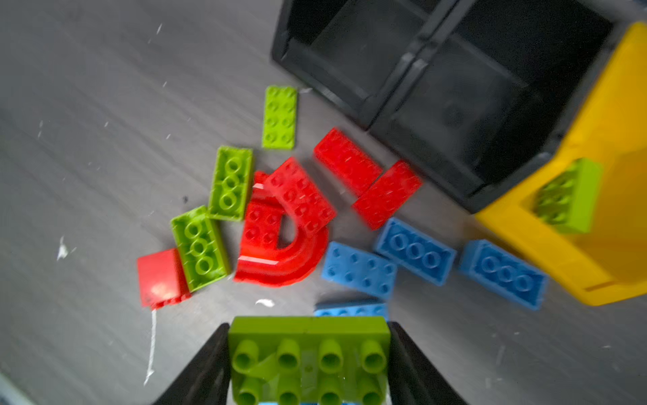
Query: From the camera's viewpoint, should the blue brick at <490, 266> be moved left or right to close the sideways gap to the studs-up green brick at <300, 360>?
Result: left
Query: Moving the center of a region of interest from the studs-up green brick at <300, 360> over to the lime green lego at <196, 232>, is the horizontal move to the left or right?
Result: left
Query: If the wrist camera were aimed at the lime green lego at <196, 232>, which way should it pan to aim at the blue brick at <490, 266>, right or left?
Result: right
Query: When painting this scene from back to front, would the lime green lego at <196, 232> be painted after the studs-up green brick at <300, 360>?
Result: no
